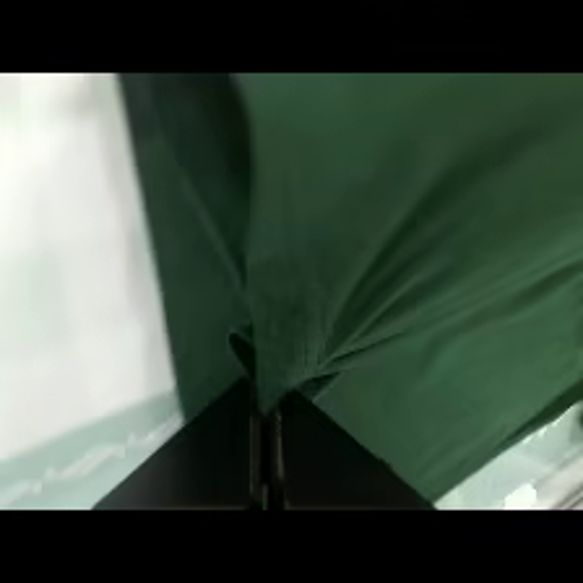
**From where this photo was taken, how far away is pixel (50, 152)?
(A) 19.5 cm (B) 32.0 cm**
A

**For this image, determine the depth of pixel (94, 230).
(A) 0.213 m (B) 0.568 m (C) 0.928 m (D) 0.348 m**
A

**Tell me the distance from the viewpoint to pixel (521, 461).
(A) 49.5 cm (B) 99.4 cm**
A

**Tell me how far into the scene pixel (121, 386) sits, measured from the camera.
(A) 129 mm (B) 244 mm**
B

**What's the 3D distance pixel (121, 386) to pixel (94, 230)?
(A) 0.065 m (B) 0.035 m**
A

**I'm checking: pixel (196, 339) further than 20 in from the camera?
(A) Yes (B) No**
B

